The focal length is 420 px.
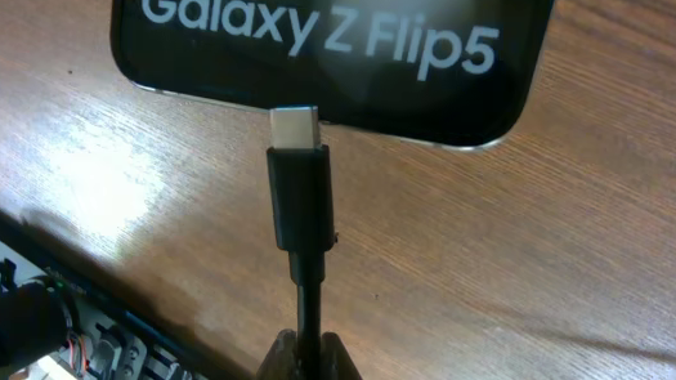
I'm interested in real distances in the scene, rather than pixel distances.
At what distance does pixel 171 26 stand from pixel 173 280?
12.32 inches

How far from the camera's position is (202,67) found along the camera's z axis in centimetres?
6.8

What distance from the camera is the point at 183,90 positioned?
2.74 inches

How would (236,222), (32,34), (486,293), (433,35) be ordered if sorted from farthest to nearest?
(32,34) → (236,222) → (486,293) → (433,35)

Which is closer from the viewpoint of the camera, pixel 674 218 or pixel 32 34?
pixel 674 218

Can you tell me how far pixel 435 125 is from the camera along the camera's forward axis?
2.52 inches

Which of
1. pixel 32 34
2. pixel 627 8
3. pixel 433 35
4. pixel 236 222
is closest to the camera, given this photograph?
pixel 433 35

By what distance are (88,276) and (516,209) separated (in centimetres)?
36.1

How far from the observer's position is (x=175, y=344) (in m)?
0.339

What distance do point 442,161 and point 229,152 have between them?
0.153m

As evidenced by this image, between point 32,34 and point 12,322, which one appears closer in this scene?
point 12,322

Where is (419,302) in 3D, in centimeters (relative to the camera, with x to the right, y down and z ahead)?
(5.5, 7.6, 28.7)

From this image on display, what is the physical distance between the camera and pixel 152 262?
0.345 m

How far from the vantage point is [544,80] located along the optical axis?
24.9 cm

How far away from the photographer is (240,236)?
0.318 m

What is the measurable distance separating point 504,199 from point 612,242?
2.52 inches

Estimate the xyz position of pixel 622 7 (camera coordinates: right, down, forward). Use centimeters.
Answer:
(15.3, -9.9, 23.4)

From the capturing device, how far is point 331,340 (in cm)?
8.5

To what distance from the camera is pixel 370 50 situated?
2.50 inches

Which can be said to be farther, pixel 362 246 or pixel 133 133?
pixel 133 133

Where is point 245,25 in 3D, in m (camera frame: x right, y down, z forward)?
(-0.015, -0.026, 0.066)

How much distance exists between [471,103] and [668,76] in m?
0.236
